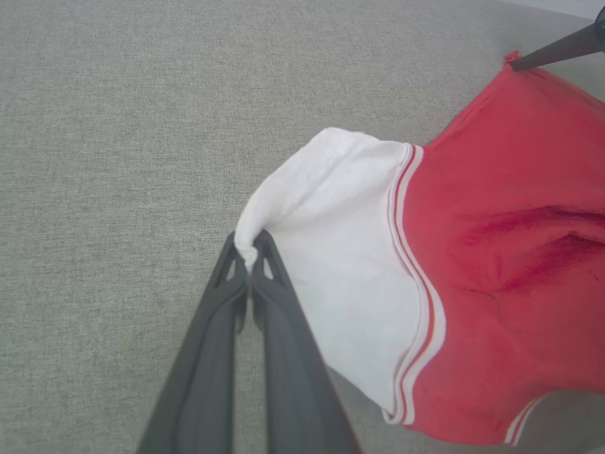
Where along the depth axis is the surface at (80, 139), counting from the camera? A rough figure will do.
7 inches
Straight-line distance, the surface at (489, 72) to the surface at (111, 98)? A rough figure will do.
14 inches
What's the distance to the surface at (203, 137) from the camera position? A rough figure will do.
8 inches
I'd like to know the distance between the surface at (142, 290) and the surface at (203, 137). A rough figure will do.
4 inches
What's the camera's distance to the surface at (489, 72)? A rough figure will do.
13 inches
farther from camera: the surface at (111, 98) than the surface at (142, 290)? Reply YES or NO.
YES
